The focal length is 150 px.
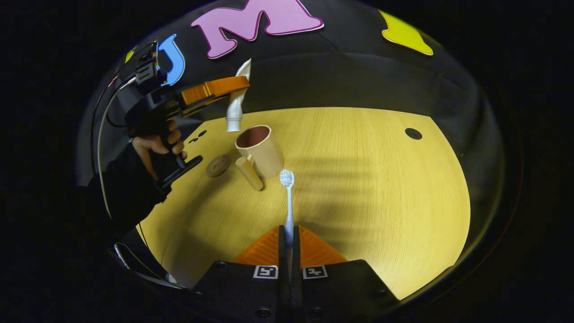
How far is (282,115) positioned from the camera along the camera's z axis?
19.56 inches

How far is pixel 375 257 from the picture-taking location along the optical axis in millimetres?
149

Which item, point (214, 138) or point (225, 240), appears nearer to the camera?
point (225, 240)

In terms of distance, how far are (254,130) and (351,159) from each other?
222 mm

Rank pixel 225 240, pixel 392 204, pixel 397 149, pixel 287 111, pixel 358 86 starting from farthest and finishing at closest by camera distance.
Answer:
1. pixel 287 111
2. pixel 358 86
3. pixel 397 149
4. pixel 225 240
5. pixel 392 204

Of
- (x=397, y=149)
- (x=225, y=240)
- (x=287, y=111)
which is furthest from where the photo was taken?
(x=287, y=111)

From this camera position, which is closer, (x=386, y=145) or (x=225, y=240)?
(x=225, y=240)

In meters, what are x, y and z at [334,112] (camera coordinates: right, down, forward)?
(0.154, -0.196, 0.424)

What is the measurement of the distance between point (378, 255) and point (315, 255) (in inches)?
6.46

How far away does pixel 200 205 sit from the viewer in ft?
1.014

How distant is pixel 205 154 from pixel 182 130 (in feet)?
1.601

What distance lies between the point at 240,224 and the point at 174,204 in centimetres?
28.4

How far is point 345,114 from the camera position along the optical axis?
0.405m

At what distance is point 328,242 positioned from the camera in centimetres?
19.2

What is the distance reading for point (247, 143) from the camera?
31.1 centimetres

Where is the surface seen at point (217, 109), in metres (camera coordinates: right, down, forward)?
(-0.342, -0.310, 0.596)

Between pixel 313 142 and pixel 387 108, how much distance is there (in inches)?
12.40

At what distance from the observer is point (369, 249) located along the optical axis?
0.162 meters

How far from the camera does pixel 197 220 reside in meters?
0.280

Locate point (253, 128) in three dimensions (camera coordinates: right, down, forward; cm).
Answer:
(-7.5, -9.2, 30.2)

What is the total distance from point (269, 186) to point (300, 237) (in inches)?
7.45

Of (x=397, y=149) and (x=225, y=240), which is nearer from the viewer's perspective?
(x=225, y=240)

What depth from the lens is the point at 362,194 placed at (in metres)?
0.228
